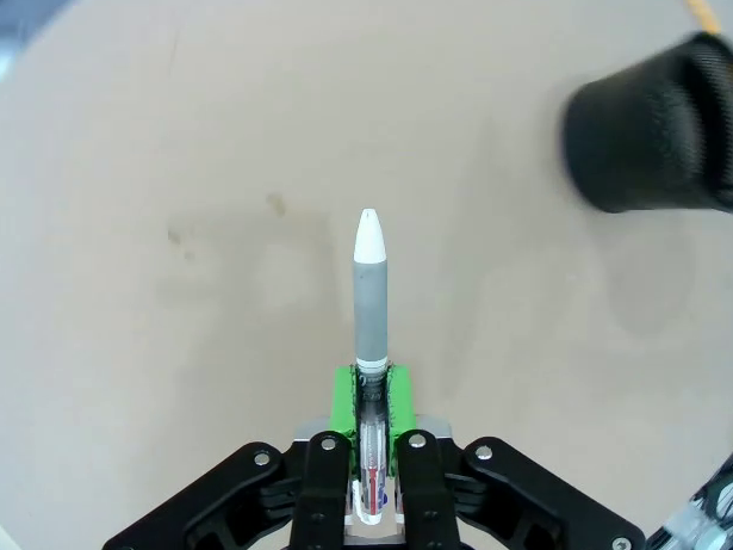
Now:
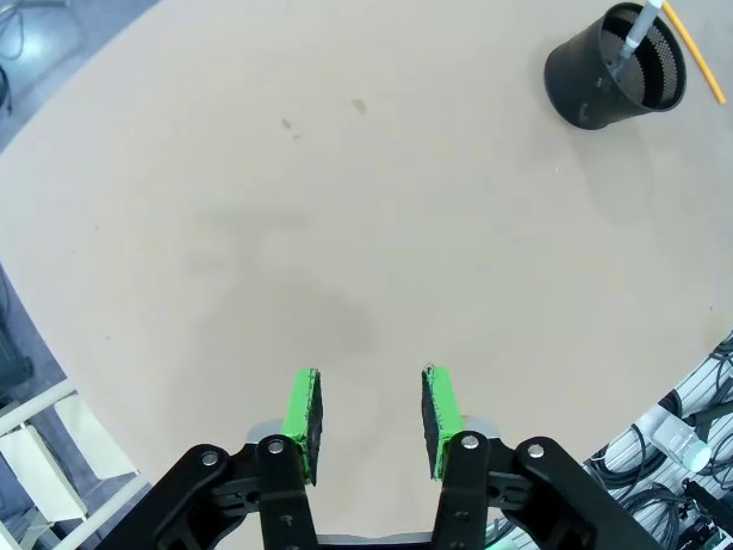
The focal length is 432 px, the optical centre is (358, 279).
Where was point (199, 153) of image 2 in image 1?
[73, 280]
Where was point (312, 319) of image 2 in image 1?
hidden
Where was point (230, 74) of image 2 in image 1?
[101, 166]
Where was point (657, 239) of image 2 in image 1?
[692, 342]
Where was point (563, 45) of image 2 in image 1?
[585, 91]
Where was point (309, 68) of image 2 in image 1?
[204, 150]
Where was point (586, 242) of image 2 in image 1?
[607, 366]
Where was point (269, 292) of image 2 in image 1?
[184, 460]
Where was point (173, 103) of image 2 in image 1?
[38, 209]
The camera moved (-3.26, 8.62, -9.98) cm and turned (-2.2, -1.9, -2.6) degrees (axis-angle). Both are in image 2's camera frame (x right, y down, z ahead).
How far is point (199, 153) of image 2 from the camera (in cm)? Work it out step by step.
In image 1: (73, 280)
Lens distortion: too large to triangulate
Depth by eye ≈ 32.1 cm
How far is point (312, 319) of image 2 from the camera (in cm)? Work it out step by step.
In image 1: hidden, so can't triangulate
Depth by eye ≈ 34.7 cm
